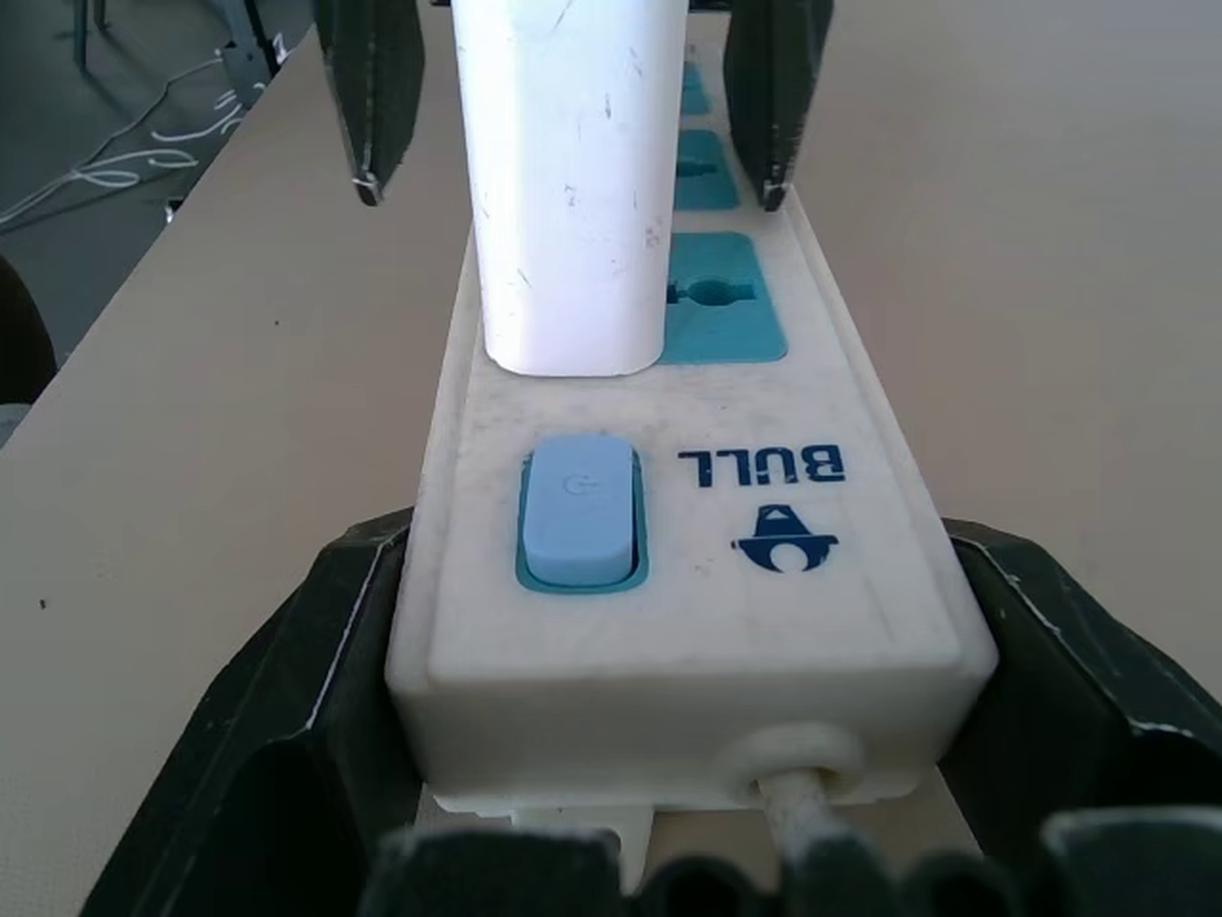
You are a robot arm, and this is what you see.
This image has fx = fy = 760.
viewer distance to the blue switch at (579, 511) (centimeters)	7
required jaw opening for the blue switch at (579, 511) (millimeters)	12
